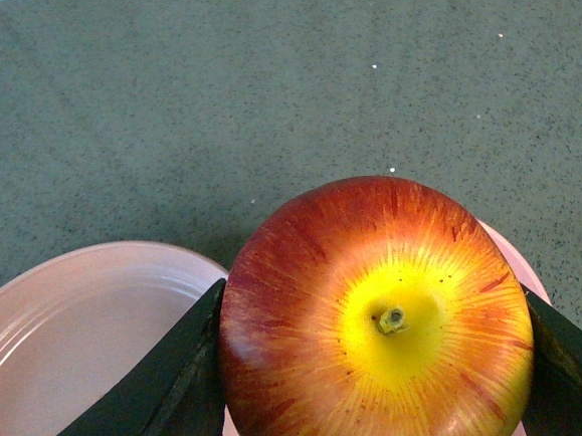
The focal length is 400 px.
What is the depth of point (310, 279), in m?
0.078
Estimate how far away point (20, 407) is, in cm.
21.5
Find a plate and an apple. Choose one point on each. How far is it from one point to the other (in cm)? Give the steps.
Plate: at (83, 315), depth ≈ 23.4 cm
Apple: at (376, 315), depth ≈ 7.9 cm
Offset in the image plane ≈ 15.7 cm
Depth offset = 23.4 − 7.9 = 15.5 cm
Distance = √(offset in the image plane² + depth offset²) = √(15.7² + 15.5²) = 22.1 cm
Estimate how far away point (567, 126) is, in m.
0.312
